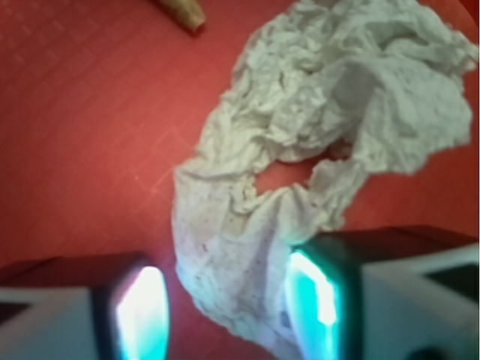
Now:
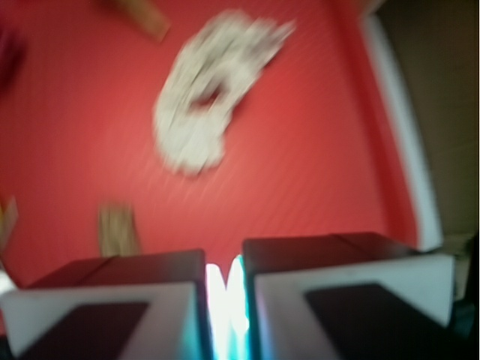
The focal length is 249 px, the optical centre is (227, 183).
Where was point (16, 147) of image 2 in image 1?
out of view
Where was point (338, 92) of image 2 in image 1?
out of view
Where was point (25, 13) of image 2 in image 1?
out of view
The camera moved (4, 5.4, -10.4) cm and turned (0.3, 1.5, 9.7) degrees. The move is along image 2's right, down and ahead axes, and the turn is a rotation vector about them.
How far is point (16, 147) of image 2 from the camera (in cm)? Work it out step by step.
Same point in image 1: out of view, so can't triangulate
Estimated depth: about 15.7 cm
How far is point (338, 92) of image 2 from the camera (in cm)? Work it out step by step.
Same point in image 1: out of view, so can't triangulate
Estimated depth: about 20.2 cm
